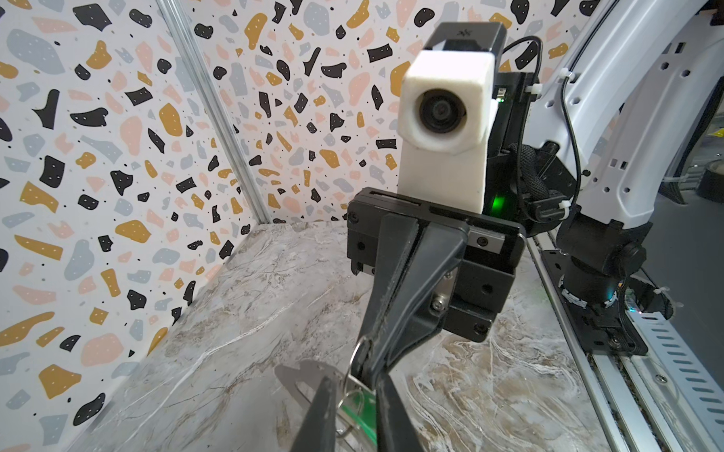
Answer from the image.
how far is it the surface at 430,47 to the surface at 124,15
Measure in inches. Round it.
28

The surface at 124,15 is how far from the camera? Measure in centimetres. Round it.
54

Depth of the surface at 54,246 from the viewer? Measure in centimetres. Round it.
41

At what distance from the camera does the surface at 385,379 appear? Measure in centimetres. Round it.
9

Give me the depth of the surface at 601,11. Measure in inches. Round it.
10

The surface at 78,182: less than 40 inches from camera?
Yep.

